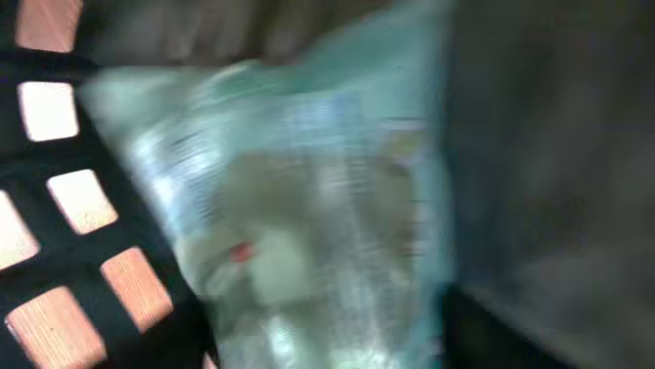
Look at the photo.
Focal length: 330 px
How far is the spot at (298, 208) from me, looking through this camera? In inches, please. Answer: Looks like 3.9 inches.
For this image, is the pale teal bag @ (306, 205) less than 7 inches away from the camera? Answer: yes
What's the distance between the spot at (235, 223) and the spot at (335, 166)? In inches, please. Answer: Looks like 1.3 inches.
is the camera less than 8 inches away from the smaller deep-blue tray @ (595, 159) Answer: I can't spot any smaller deep-blue tray.
